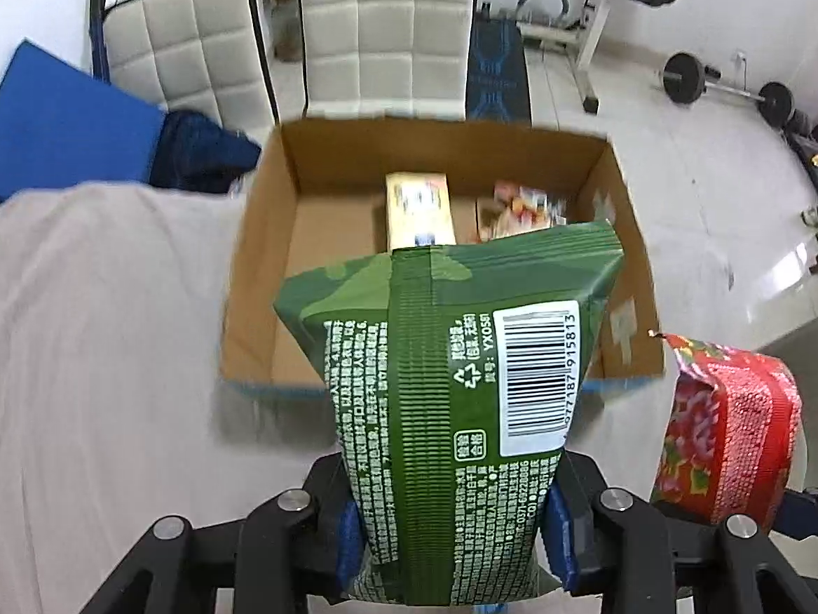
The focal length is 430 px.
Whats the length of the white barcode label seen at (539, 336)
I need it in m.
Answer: 0.029 m or so.
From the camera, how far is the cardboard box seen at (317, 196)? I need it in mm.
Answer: I'd say 452 mm.
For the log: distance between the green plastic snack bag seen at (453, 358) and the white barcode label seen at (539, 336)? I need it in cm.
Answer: The distance is about 1.6 cm.
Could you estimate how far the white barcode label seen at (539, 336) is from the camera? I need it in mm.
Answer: The white barcode label seen at (539, 336) sits about 77 mm away.
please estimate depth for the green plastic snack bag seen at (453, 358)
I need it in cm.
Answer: The depth is 7.6 cm.
